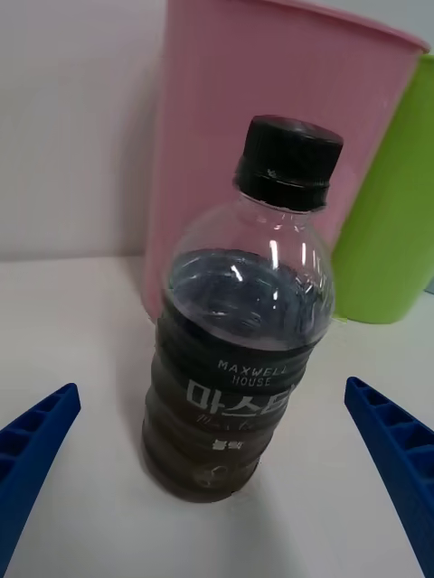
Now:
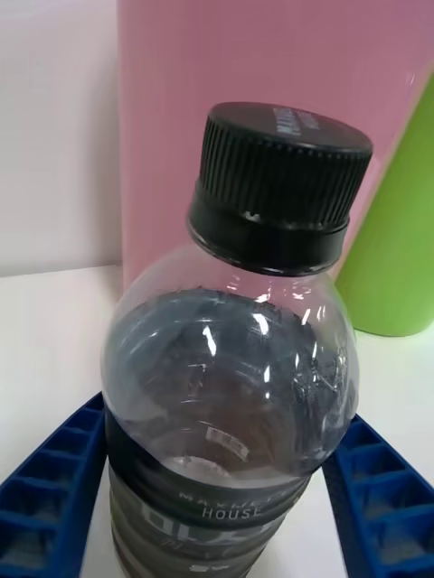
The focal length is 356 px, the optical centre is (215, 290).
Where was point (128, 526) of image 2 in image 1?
[169, 416]
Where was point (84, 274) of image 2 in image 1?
[105, 260]
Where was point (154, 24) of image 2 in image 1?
[196, 58]
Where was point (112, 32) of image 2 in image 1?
[146, 58]
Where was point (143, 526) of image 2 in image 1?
[184, 407]
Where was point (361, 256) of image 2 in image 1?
[346, 250]
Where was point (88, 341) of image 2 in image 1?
[111, 314]
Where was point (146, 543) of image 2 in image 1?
[184, 425]
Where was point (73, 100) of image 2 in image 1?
[110, 110]
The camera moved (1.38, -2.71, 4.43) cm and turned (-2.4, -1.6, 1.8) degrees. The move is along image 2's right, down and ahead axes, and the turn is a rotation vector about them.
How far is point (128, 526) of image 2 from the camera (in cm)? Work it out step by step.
Same point in image 1: (169, 416)
Lens distortion: small
Without the rotation = (169, 416) rotated by (2.4, 1.6, -1.8) degrees = (183, 400)
Disparity in y = 400 - 526 = -126 px
Pixels from centre = 400 - 290 = 110 px
Depth = (focal length * move down - pixels from centre * move ahead) / disparity = (356 * (-2.71) - 110 * 4.43) / (-126) = (-964.76 - 487.3) / (-126) = -1452.06 / (-126) = 11.5 cm
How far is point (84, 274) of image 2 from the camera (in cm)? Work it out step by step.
Same point in image 1: (105, 260)
Lens distortion: small
Without the rotation = (105, 260) rotated by (2.4, 1.6, -1.8) degrees = (114, 249)
Disparity in x = 114 - 84 = 30 px
Pixels from centre = 114 - 215 = -101 px
Depth = (focal length * move right - pixels from centre * move ahead) / disparity = (356 * 1.38 - (-101) * 4.43) / 30 = (491.28 - (-447.43)) / 30 = 938.71 / 30 = 31.3 cm
